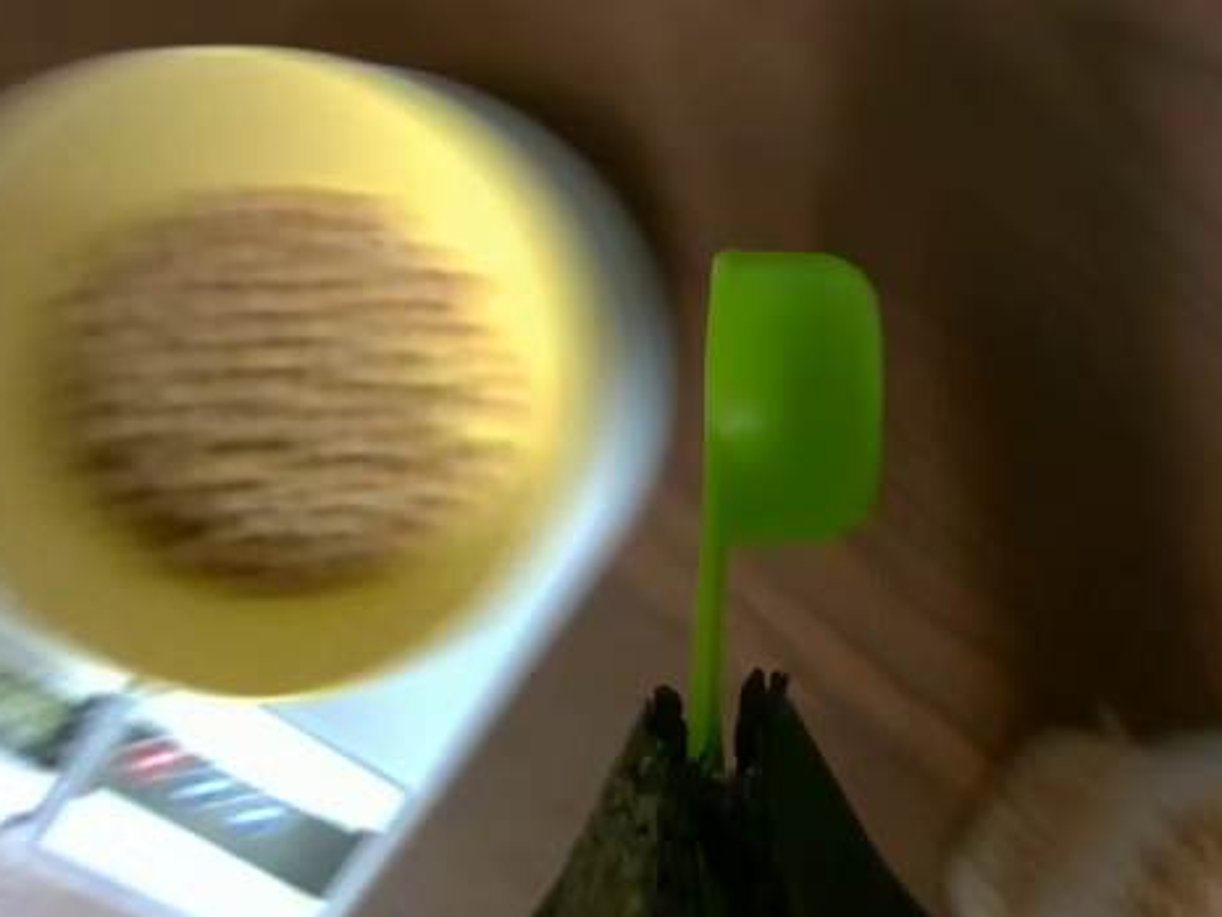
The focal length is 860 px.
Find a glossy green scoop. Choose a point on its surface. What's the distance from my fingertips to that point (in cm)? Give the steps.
Where the fingertips would meet: at (689, 782), depth ~ 9.5 cm
Glossy green scoop: at (794, 395), depth ~ 11.0 cm
Forward = object depth - fingertip depth = 11.0 - 9.5 = 1.5 cm
Right of the fingertips ~ 1.4 cm
Down from the fingertips ~ -4.4 cm
Distance = sqrt(forward**2 + right**2 + down**2) = sqrt(1.5**2 + 1.4**2 + (-4.4)**2) = 4.9 cm
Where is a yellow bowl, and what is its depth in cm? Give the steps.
Pixel: (140, 130)
Edge pixels: (97, 60), (398, 662)
Size in pixels = sqrt((398 - 97)**2 + (662 - 60)**2) = 673 px
Actual size ~ 11.8 cm
Depth = focal length * actual size / size in pixels = 860 * 11.8 / 673 = 15.1 cm
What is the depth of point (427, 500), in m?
0.20
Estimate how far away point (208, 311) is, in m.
0.18
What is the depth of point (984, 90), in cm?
28.2
